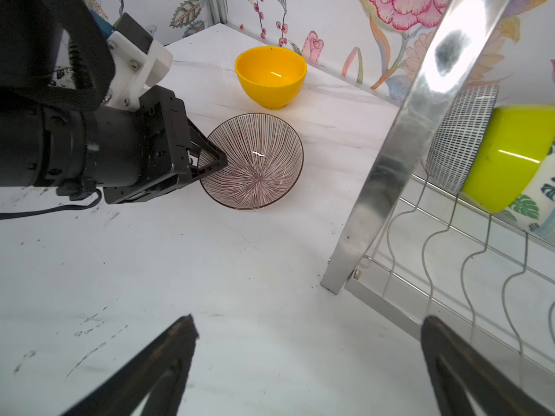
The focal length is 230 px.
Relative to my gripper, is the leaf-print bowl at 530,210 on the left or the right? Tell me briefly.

Going by the photo, right.

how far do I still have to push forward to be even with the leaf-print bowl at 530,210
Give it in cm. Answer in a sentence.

The leaf-print bowl at 530,210 is 12.6 centimetres ahead.

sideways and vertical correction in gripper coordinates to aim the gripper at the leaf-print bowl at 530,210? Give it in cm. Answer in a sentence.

The gripper should go 21.3 centimetres to the right and 2.1 centimetres down.

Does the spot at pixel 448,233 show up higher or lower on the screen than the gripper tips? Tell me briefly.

In the image, the spot at pixel 448,233 appears higher than the gripper tips.

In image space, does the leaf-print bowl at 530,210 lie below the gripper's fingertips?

No.

